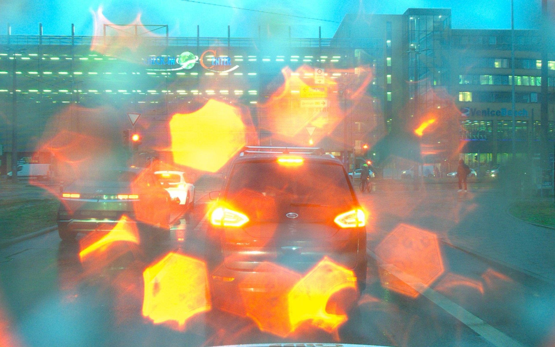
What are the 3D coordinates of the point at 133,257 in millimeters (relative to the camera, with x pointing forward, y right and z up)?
(9553, -3050, -1694)

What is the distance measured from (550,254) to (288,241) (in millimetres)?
5802

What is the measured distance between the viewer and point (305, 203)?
15.5 feet

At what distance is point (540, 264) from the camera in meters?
7.49

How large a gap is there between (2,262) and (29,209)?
989cm

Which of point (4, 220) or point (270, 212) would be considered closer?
point (270, 212)

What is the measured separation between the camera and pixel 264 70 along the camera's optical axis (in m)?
26.9

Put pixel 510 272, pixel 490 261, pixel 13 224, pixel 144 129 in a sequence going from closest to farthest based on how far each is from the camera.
pixel 510 272 → pixel 490 261 → pixel 13 224 → pixel 144 129

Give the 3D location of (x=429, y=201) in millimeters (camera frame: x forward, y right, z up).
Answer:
(18851, 5946, -1209)

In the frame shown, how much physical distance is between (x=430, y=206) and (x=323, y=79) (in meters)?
12.5

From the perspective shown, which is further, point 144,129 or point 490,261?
point 144,129

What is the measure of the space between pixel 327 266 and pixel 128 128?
2279cm

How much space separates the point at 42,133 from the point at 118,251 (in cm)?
7966

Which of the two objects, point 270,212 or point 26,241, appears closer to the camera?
point 270,212

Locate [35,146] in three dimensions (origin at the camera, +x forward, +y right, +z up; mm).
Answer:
(79487, -42070, 3863)

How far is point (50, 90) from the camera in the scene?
261ft

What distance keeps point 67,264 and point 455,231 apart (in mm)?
8540

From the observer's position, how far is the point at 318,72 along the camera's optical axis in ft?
89.1

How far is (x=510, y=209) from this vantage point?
15126 mm

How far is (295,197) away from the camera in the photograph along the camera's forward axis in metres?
4.71

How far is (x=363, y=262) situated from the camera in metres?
4.77

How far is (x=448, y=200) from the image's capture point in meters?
19.4

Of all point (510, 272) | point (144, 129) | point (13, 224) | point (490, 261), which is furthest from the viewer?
point (144, 129)
